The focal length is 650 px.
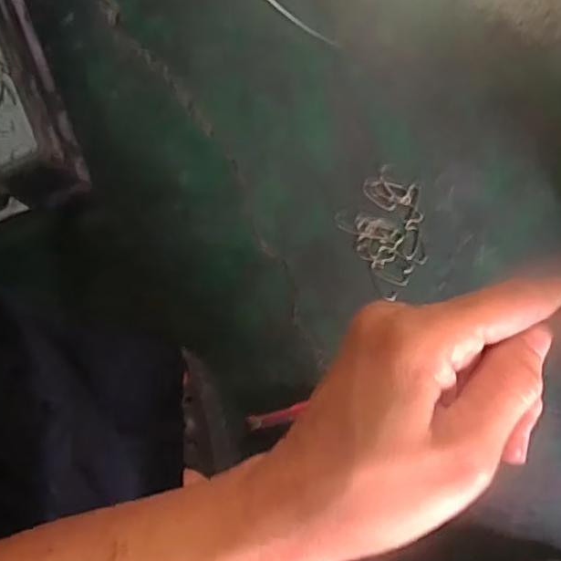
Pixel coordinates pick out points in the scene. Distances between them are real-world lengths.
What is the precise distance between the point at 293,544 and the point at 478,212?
0.543 meters

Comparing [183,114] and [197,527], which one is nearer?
[197,527]

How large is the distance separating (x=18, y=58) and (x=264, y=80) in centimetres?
24.9

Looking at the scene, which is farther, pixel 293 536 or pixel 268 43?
pixel 268 43

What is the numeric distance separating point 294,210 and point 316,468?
1.662 feet

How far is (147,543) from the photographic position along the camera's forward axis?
0.697 ft

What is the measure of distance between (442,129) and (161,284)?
334 millimetres

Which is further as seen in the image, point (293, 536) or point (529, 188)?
point (529, 188)

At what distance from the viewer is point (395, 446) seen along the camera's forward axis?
0.614ft

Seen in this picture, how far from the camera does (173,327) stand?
65.0cm

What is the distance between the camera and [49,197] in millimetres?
669

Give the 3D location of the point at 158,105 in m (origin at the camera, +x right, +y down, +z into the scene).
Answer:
(-0.133, -0.187, 0.711)

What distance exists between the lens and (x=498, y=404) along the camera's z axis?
194 millimetres

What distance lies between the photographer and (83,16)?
0.736 meters

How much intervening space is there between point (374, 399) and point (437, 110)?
22.18 inches

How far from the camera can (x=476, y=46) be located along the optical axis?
0.702 meters

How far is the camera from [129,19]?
28.79 inches

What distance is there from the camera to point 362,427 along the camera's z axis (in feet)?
0.625

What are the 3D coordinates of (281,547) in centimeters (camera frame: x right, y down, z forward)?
(0.0, 8.3, 19.8)

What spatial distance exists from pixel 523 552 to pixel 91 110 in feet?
2.079

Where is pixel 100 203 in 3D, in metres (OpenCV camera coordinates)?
(-0.187, -0.077, 0.675)
